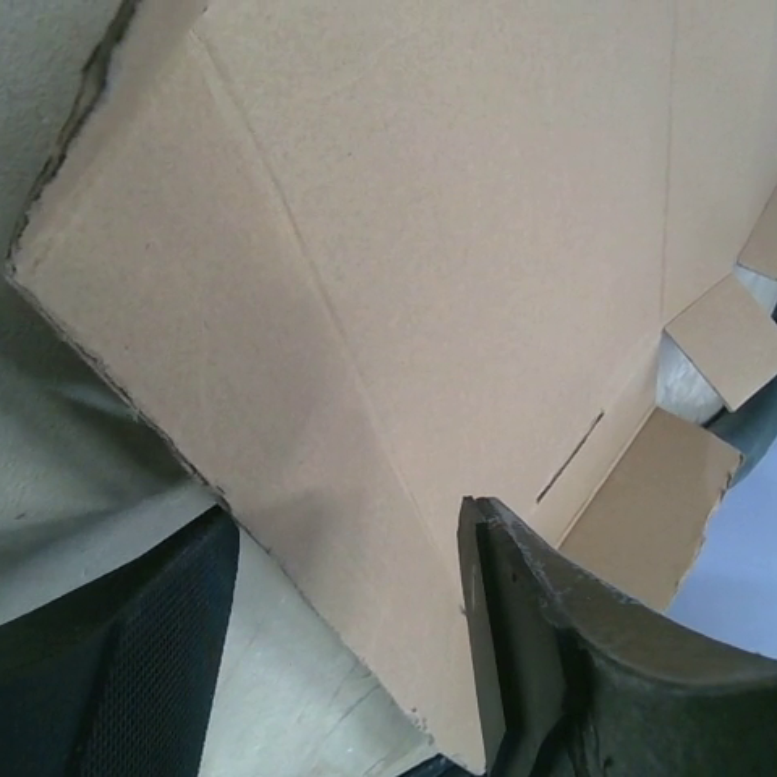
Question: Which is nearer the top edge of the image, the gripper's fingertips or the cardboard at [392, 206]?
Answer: the cardboard at [392, 206]

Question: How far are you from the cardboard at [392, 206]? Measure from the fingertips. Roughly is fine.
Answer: approximately 7 centimetres

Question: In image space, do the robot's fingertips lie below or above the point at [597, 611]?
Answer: above

